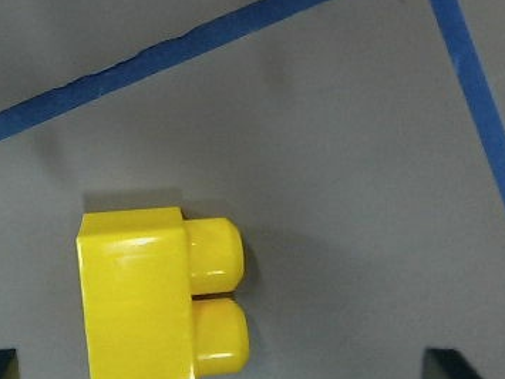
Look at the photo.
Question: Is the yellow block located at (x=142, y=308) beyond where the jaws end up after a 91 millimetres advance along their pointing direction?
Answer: no

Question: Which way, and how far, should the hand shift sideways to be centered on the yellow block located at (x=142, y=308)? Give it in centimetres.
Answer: 2.3 left

